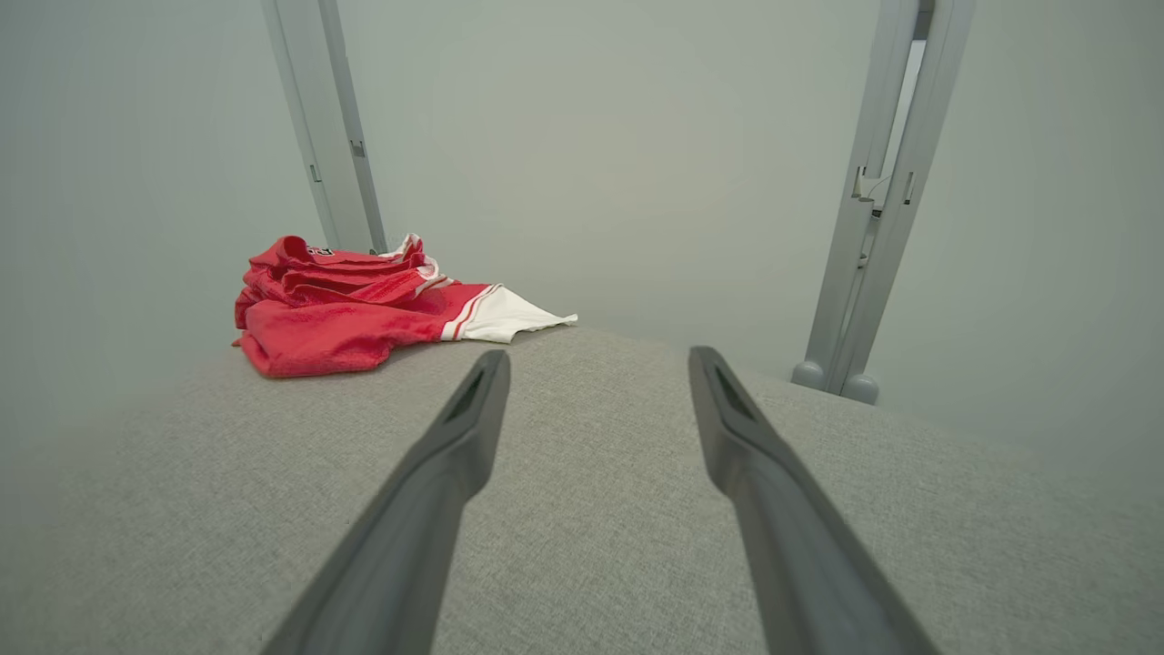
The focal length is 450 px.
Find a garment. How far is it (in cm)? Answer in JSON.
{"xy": [355, 310], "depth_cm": 39.9}
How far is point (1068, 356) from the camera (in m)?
0.458
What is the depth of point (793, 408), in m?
0.330
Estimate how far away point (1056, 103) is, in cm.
39.5
